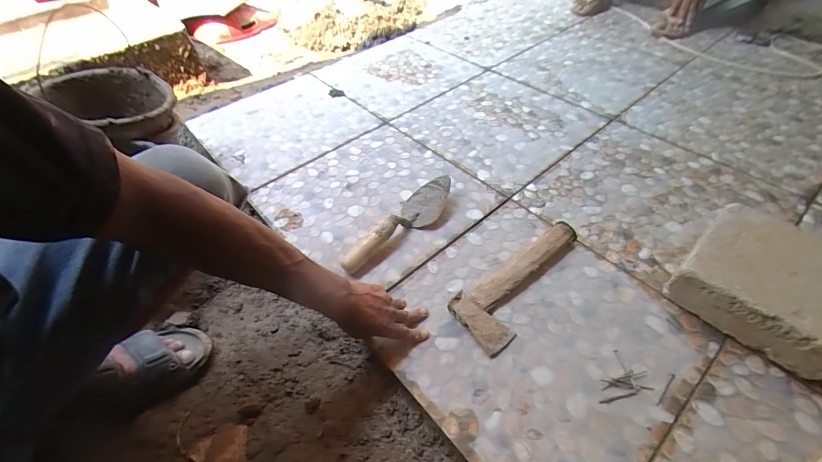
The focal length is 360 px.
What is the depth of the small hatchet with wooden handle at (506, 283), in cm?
59.2
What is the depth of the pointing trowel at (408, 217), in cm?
67.9
